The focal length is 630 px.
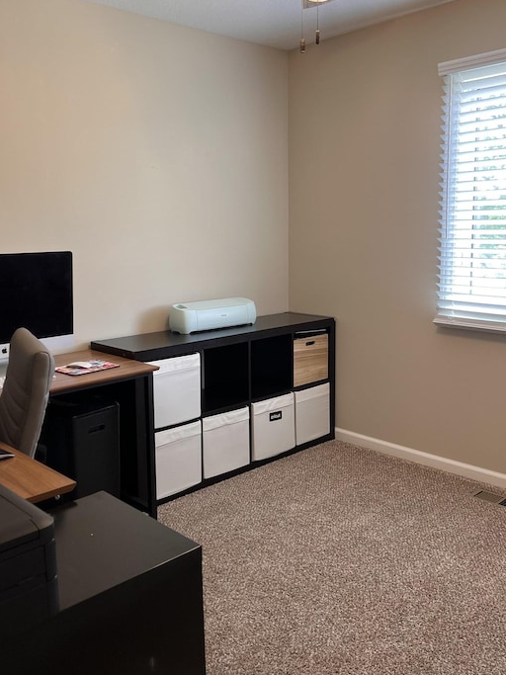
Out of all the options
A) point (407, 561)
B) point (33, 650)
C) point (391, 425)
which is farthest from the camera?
point (391, 425)

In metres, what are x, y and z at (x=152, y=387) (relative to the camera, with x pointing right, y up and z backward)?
(-0.47, -0.24, -2.96)

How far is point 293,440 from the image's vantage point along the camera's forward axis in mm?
3828

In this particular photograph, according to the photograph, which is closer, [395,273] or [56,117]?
[56,117]

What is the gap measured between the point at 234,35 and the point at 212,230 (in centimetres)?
116

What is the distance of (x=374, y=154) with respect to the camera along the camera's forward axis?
366 cm

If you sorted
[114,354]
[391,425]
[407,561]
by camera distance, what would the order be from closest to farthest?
[407,561] < [114,354] < [391,425]

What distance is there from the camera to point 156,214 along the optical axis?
3.51 m

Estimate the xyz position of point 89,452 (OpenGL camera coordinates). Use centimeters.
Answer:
(-73, -51, -283)

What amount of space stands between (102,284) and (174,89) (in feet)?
3.88

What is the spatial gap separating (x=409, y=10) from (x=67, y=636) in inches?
132

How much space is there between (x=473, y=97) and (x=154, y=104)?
168 cm

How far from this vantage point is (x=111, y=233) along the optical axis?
332cm

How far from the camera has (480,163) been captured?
126 inches

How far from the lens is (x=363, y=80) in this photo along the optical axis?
3.64 meters

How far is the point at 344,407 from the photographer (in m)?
4.06

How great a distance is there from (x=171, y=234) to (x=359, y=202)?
3.76 ft

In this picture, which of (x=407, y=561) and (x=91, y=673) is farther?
(x=407, y=561)

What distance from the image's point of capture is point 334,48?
12.3 ft

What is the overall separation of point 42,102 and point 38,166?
0.31 meters

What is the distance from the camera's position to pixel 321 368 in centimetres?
396

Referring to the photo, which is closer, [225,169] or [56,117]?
[56,117]

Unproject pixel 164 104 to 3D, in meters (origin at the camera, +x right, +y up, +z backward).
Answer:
(-0.49, 1.30, -3.46)
